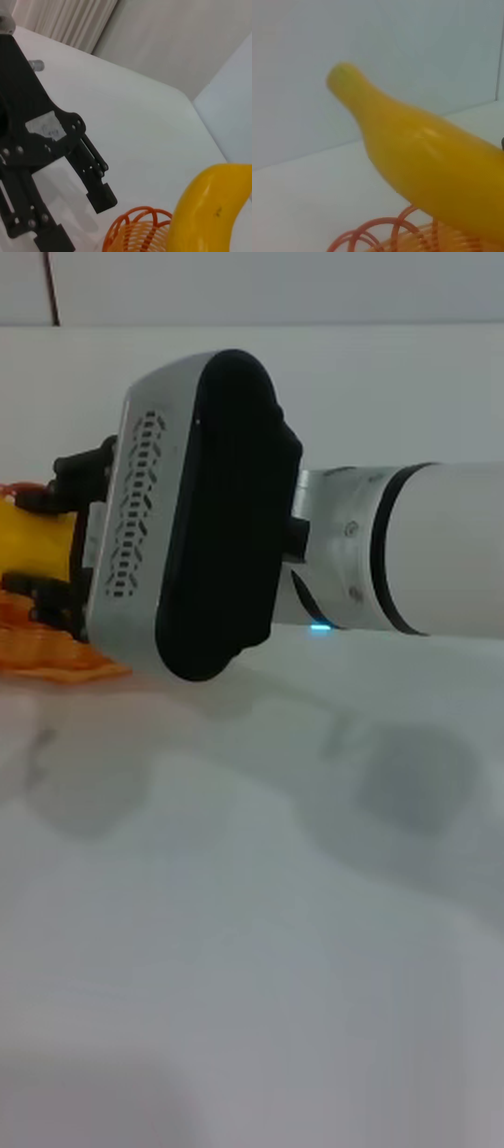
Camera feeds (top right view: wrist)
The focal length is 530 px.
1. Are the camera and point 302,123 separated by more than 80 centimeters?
No
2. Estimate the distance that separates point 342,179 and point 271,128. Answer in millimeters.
~75 millimeters
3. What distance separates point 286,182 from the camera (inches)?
~18.0 inches
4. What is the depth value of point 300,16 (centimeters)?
~44.3 centimeters
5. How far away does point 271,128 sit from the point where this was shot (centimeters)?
~46.7 centimeters
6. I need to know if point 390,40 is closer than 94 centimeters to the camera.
Yes
